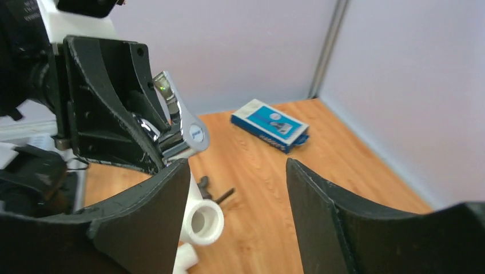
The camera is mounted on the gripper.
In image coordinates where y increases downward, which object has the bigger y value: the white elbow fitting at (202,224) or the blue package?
The white elbow fitting.
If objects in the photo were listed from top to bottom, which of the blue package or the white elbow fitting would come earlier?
The blue package.
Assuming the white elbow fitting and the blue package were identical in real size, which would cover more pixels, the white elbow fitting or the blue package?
The white elbow fitting.
